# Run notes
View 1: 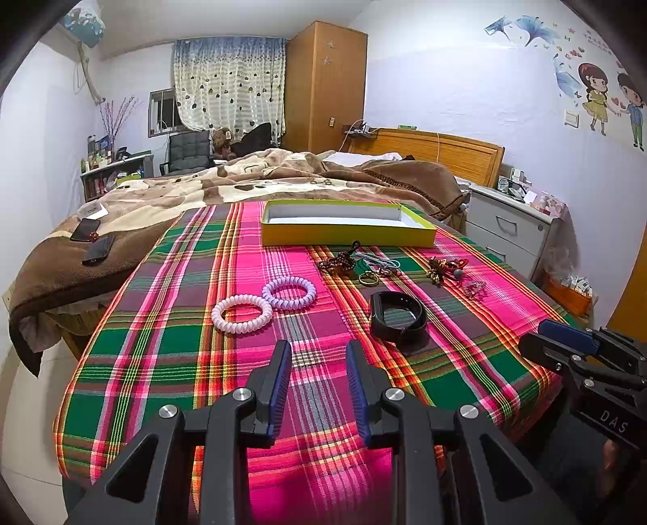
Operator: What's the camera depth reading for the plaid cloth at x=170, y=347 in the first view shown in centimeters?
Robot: Approximately 17.2 centimeters
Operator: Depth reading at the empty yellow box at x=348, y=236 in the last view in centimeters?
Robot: Approximately 36.0 centimeters
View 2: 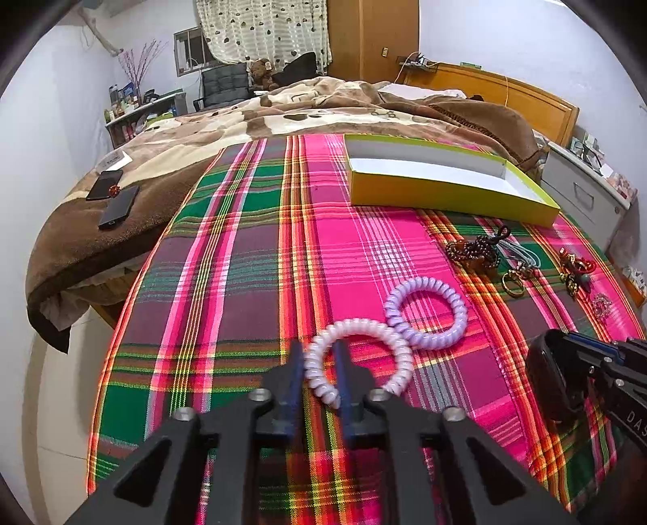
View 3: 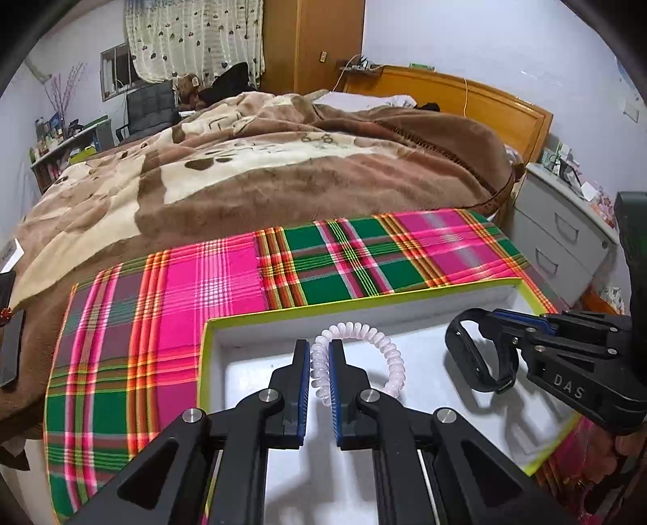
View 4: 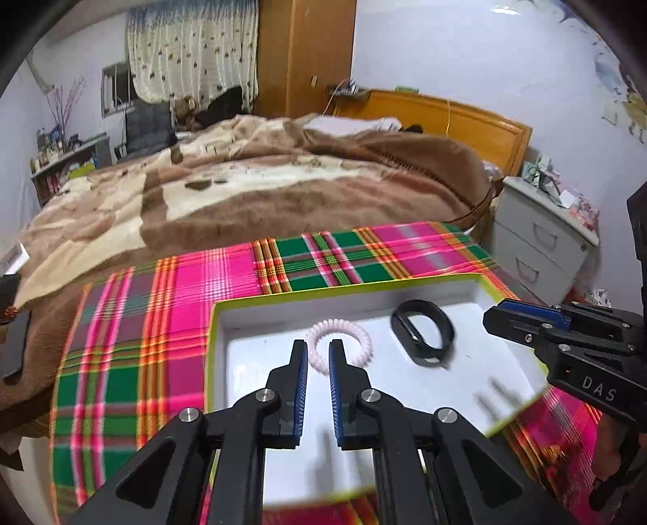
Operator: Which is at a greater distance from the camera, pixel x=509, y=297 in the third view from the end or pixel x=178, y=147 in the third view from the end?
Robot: Pixel x=178, y=147 in the third view from the end
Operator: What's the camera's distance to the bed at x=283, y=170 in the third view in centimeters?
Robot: Approximately 50.3 centimeters
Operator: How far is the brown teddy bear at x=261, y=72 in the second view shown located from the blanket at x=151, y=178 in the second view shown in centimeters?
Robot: Approximately 208.5 centimeters
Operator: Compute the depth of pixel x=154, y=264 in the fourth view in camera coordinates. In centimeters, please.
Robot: Approximately 26.6 centimeters
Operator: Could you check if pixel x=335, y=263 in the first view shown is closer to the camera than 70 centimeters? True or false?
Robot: True
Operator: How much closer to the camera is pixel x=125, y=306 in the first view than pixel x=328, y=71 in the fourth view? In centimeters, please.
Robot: 119.8 centimeters
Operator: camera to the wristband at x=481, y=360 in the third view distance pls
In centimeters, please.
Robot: Approximately 12.6 centimeters
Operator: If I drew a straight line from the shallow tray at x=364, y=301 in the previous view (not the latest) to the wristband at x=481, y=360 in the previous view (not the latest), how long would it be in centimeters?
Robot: Approximately 8.8 centimeters
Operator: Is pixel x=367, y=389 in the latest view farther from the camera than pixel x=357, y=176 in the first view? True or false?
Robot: False
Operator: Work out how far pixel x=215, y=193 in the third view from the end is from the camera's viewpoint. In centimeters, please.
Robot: Approximately 24.8 centimeters
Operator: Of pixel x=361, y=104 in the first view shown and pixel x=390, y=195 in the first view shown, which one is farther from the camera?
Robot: Pixel x=361, y=104 in the first view shown
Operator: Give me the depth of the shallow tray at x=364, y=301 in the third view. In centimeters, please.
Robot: Approximately 16.4 centimeters
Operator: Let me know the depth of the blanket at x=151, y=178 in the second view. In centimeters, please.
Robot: Approximately 46.8 centimeters
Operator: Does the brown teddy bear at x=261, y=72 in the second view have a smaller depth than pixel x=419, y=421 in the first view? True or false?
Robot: False
